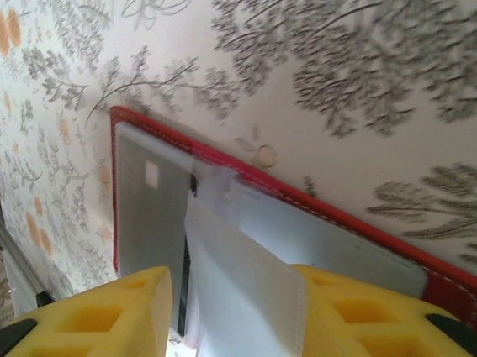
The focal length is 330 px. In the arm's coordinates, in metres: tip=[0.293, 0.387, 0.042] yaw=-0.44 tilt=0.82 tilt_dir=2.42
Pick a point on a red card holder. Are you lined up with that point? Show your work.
Red card holder: pixel (458, 294)
Where the gripper would land, going straight down: (245, 269)
Offset right in the picture ≈ 0.050 m
Offset up in the picture ≈ 0.007 m, after correcting for the viewing angle (in raw pixels, the point is below the landing spot)
Picture right, in the arm's axes = (cos(yaw), sin(yaw)) = (cos(-0.44), sin(-0.44)) = (0.905, -0.426)
Picture up, in the arm's axes = (-sin(yaw), cos(yaw)) = (0.426, 0.905)
Move = offset right × picture right + offset up × picture up = 0.050 × (0.905, -0.426) + 0.007 × (0.426, 0.905) = (0.048, -0.015) m
New position = tip + move = (0.293, 0.387) + (0.048, -0.015) = (0.341, 0.372) m
Length of the move = √(0.048² + (-0.015)²) = 0.050 m
Lined up (within 0.02 m)? 0.050 ≥ 0.02, so no
